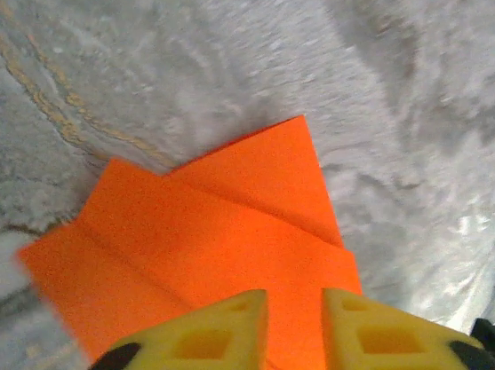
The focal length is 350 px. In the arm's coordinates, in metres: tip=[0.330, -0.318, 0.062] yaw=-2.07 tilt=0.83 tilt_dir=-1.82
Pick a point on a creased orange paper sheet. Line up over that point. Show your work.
Creased orange paper sheet: pixel (157, 247)
Spot straight below the gripper: (210, 259)
Error right in the image ~ -0.016 m
Error up in the image ~ 0.009 m
Image right, in the arm's axes = (cos(yaw), sin(yaw)) = (cos(-2.07), sin(-2.07)) = (-0.479, -0.878)
Image up, in the arm's axes = (-sin(yaw), cos(yaw)) = (0.878, -0.479)
Move = error right * image right + error up * image up = -0.016 * (-0.479, -0.878) + 0.009 * (0.878, -0.479) = (0.016, 0.010) m
Target = tip + move = (0.330, -0.318) + (0.016, 0.010) = (0.346, -0.308) m
Length of the move = sqrt(0.016**2 + 0.010**2) = 0.019 m
Lined up already (within 0.02 m)? 0.019 < 0.02, so yes
